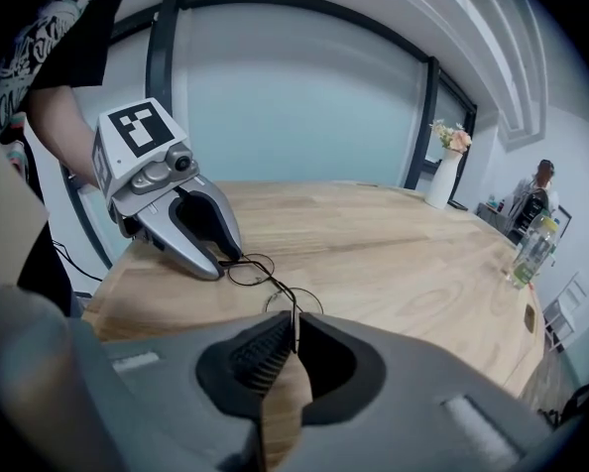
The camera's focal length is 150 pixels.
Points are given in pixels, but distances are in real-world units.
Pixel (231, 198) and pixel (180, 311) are 307 millimeters apart.
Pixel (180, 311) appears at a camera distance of 117 millimeters.
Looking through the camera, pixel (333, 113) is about 749 millimeters away.
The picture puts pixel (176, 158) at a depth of 116 millimeters.
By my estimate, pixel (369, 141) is 887 millimeters from the camera.
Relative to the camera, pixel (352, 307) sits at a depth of 139 millimeters.
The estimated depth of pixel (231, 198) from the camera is 366 millimeters.
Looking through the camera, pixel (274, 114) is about 698 millimeters away.
